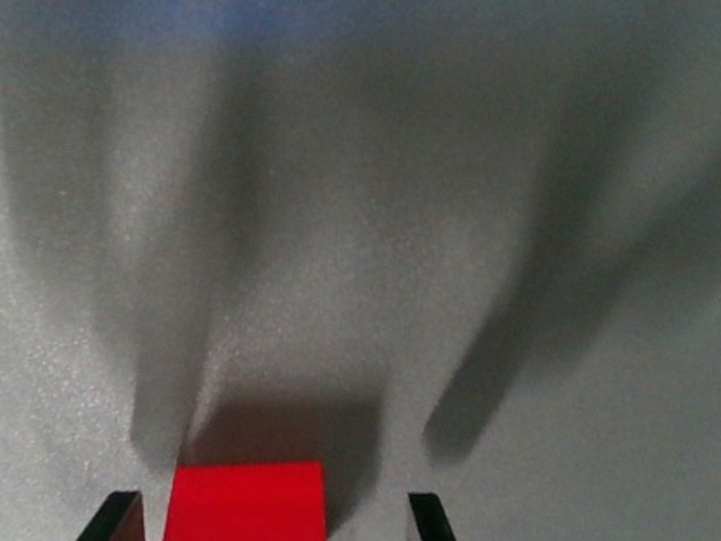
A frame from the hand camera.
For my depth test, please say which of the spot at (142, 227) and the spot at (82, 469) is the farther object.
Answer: the spot at (82, 469)
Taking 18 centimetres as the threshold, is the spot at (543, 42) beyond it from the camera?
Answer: no
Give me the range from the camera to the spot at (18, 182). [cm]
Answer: 11.2 centimetres
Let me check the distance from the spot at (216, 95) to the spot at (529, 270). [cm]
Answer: 6.7 centimetres
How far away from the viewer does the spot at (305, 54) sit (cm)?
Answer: 10.5 centimetres
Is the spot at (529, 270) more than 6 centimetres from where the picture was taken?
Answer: yes
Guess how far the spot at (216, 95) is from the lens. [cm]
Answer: 10.8 centimetres
